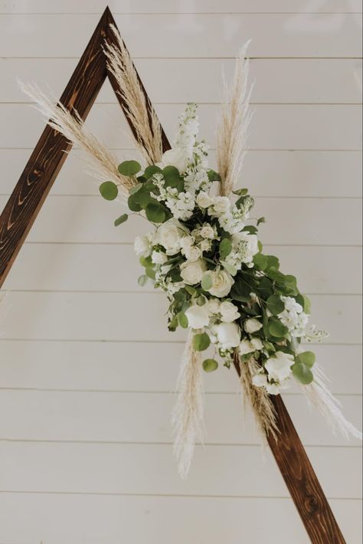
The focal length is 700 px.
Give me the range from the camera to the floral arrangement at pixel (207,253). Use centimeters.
approximately 143.2 centimeters
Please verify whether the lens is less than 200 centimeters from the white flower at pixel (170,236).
yep
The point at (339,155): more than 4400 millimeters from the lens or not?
nope
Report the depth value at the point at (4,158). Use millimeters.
approximately 1768 millimeters
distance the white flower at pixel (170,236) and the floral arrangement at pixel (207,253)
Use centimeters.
approximately 9.2 centimeters
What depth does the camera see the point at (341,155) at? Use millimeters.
approximately 1792 millimeters
